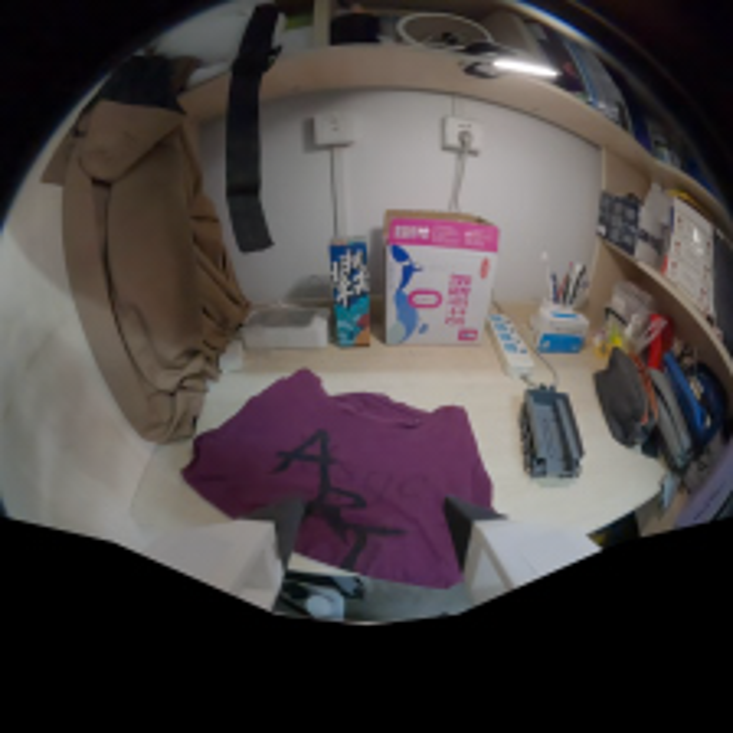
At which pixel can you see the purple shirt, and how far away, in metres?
(348, 466), 0.393 metres

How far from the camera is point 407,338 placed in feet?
2.026

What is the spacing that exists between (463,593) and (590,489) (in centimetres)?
74.4

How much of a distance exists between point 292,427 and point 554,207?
0.810 meters

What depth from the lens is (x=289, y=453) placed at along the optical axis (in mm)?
406

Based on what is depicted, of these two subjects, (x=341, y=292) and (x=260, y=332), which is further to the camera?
(x=260, y=332)

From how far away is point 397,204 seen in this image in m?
0.592

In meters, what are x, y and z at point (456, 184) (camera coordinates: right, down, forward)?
(0.211, -0.433, 0.547)

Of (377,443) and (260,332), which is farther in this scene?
(260,332)

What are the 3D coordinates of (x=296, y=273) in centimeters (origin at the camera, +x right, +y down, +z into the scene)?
(-18.6, -25.1, 70.9)

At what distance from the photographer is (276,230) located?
0.635 metres

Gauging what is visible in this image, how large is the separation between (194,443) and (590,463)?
2.190 ft

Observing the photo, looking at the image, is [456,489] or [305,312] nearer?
[456,489]

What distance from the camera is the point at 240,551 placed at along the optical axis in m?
0.071

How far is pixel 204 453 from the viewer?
1.235ft

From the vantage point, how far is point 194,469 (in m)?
0.361

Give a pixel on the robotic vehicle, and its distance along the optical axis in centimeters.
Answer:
[551, 433], 40.7 centimeters

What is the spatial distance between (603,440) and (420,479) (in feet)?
1.258

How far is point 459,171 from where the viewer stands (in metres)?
0.525
